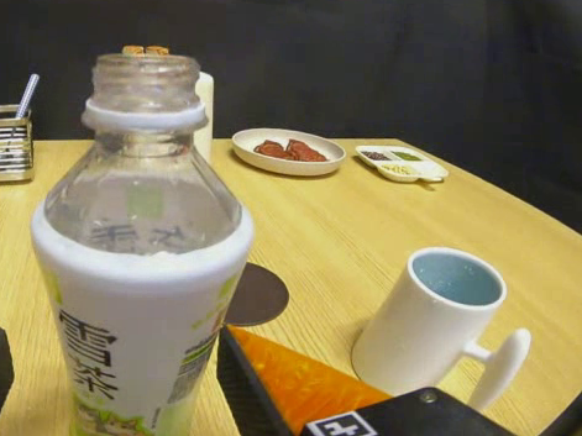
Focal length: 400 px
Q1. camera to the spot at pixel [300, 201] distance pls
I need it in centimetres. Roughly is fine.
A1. 54 cm

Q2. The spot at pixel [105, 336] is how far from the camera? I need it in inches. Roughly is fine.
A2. 4 in

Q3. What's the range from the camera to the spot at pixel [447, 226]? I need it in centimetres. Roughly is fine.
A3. 55 cm

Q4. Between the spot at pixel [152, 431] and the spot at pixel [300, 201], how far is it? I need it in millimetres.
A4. 428 mm

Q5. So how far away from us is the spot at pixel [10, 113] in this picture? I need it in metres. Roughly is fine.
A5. 0.45 m

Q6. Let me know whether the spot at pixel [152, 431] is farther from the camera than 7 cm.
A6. Yes

